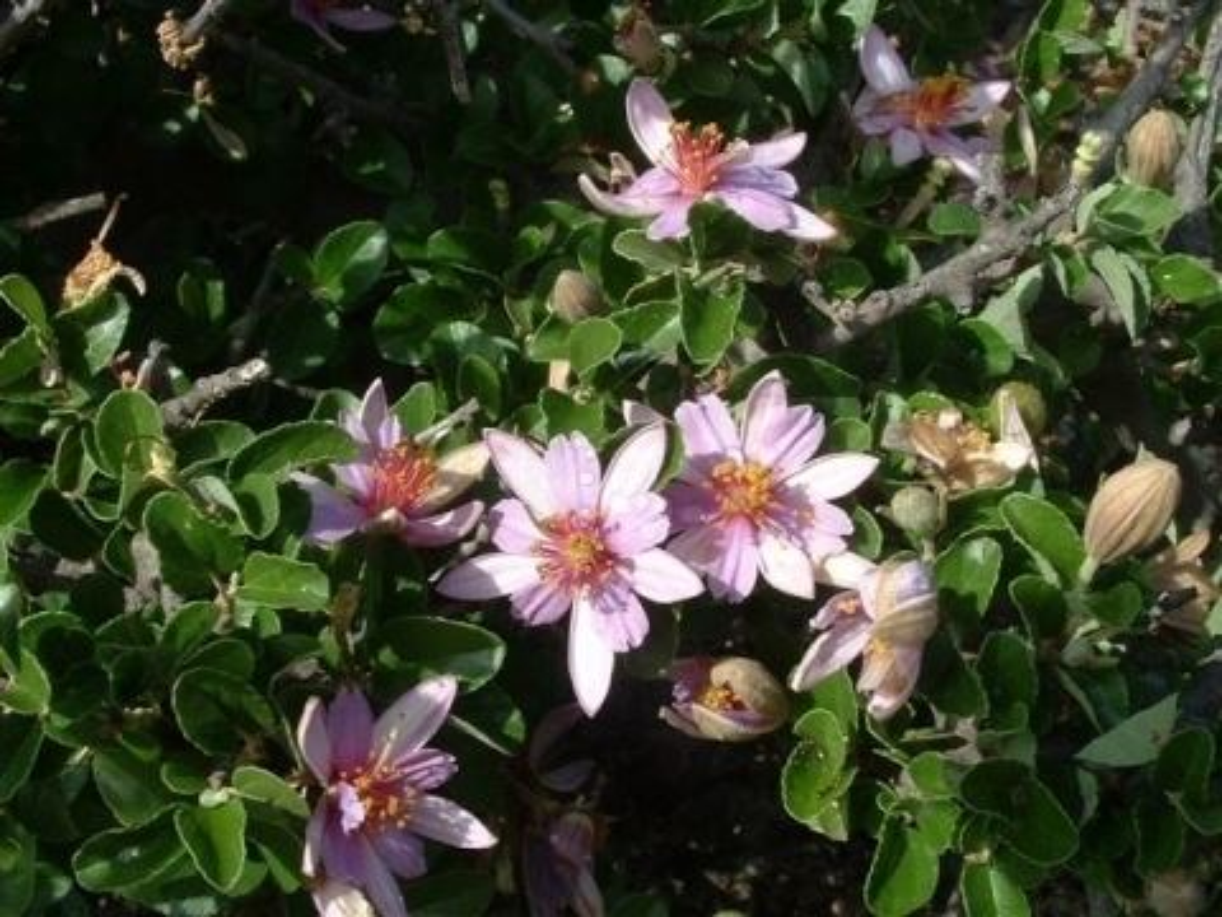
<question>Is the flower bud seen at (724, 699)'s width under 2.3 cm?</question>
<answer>Yes</answer>
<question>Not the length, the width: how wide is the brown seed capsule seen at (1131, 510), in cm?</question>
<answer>I'd estimate 1.1 cm.</answer>
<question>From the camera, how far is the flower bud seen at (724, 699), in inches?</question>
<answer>17.3 in.</answer>
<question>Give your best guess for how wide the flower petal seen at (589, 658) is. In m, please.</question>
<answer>Somewhere near 0.007 m.</answer>
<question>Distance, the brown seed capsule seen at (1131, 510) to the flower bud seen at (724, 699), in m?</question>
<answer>It comes to 0.067 m.</answer>
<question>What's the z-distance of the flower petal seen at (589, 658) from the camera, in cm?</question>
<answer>I'd estimate 43.0 cm.</answer>
